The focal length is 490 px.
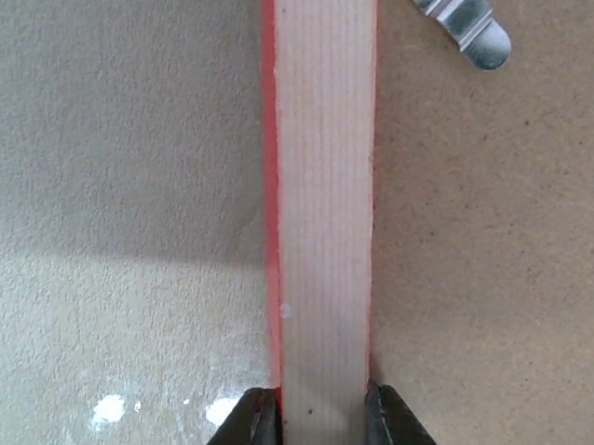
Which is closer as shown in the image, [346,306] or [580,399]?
[346,306]

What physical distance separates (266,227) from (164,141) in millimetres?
33

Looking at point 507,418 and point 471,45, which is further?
point 507,418

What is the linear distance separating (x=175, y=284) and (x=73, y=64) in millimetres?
58

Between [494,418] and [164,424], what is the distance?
10.0 centimetres

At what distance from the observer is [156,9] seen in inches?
4.53

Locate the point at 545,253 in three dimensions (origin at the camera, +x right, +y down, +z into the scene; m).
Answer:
(0.072, 0.009, 0.138)

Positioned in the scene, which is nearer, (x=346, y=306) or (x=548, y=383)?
(x=346, y=306)

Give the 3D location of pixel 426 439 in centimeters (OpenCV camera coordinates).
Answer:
(1.8, 3.1, 6.7)

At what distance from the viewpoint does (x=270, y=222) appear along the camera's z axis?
12.6 cm

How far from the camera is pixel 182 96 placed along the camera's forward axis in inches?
4.70

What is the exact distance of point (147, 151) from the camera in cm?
12.1

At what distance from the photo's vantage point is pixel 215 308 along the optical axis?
13.0 cm

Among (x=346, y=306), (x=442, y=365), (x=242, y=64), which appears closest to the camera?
(x=346, y=306)

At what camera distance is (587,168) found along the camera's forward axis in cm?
13.2

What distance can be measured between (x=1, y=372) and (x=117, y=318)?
0.111ft

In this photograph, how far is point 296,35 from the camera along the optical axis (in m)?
0.073

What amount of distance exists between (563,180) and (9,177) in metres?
0.144

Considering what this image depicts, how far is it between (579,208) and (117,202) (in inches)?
4.93

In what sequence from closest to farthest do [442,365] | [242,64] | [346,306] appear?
[346,306], [242,64], [442,365]

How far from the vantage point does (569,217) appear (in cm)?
13.6

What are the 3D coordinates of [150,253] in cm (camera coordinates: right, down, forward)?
(-3.7, 0.8, 12.6)

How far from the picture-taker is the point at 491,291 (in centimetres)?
13.9
